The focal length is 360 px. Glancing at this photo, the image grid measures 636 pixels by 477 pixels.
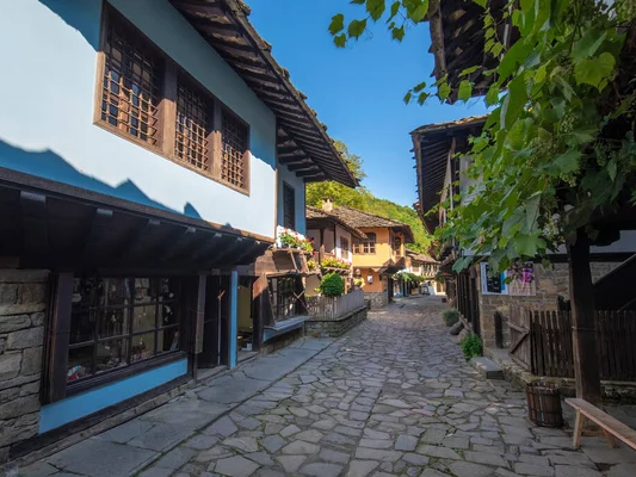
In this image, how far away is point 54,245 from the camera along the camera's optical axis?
3.80m

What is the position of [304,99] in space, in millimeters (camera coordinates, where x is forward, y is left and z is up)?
(7450, 277, 2854)

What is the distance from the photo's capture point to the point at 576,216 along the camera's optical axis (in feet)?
8.26

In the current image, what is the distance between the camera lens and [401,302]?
31.3 metres

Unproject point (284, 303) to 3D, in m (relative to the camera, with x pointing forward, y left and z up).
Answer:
(11.42, 1.06, -2.05)

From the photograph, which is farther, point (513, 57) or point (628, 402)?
point (628, 402)

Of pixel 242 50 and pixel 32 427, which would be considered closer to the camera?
pixel 32 427

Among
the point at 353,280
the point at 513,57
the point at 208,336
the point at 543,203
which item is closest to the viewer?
the point at 513,57

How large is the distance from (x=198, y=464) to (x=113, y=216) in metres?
2.88

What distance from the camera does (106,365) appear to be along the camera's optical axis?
16.6ft

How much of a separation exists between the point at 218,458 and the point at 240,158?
5.45 meters

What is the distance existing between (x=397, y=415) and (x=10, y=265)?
527 cm

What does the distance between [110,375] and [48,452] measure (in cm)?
113

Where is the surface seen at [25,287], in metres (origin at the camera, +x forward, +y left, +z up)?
(3.74, 3.07, -0.52)

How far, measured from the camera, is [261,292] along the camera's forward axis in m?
9.01

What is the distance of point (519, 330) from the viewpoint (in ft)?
22.9

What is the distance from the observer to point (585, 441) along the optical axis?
173 inches

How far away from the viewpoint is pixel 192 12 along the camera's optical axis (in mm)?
5457

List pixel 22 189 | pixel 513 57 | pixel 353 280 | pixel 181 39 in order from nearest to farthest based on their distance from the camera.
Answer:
pixel 513 57 < pixel 22 189 < pixel 181 39 < pixel 353 280

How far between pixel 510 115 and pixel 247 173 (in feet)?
22.3

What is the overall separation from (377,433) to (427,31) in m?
4.71

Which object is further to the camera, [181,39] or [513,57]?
[181,39]

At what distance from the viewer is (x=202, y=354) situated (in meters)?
7.47
